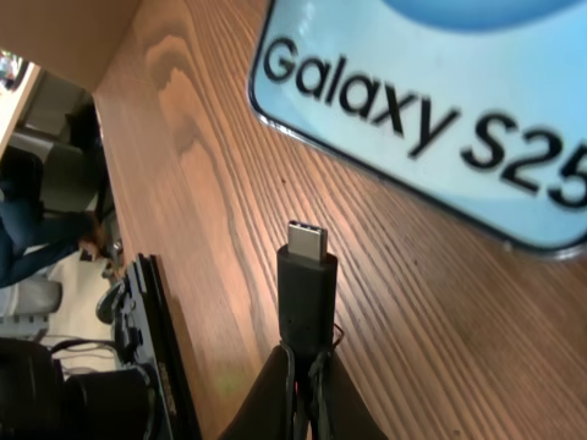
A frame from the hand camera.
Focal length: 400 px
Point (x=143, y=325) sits 369 millimeters from the camera.
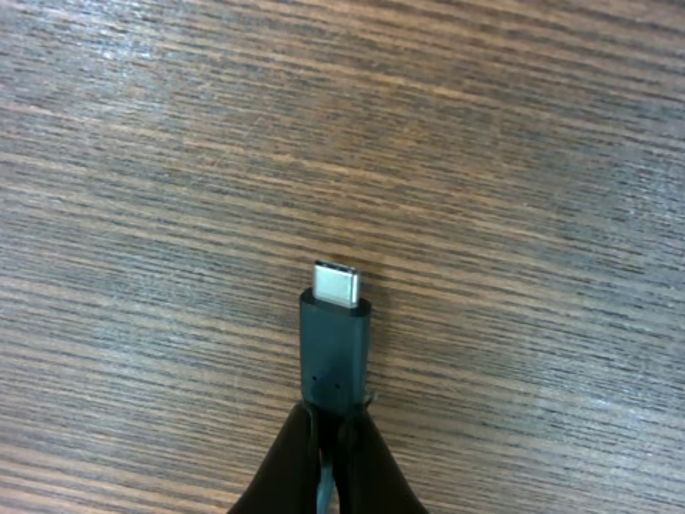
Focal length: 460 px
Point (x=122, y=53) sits 70 millimeters from the camera.
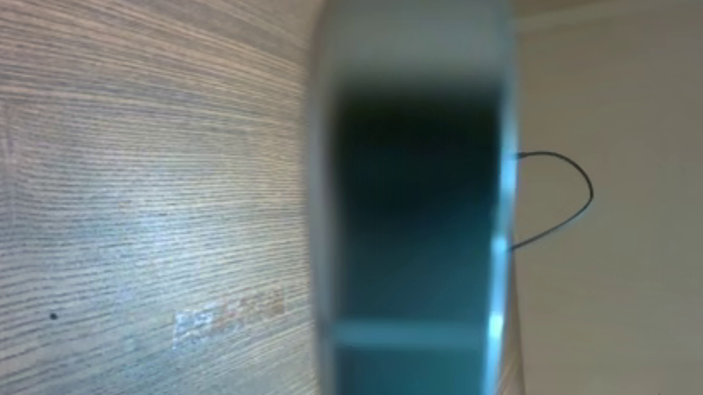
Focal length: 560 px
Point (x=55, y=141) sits 221 millimeters from the camera.
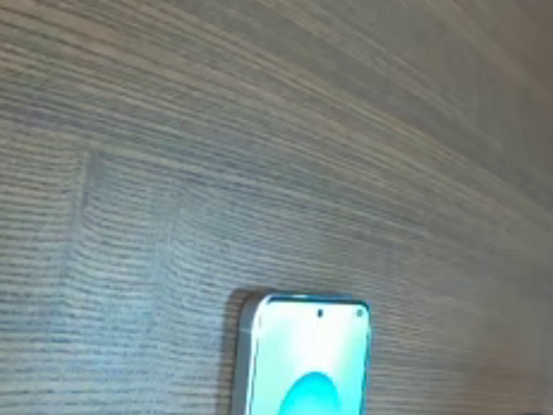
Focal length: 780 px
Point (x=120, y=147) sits 210 millimeters from the camera.
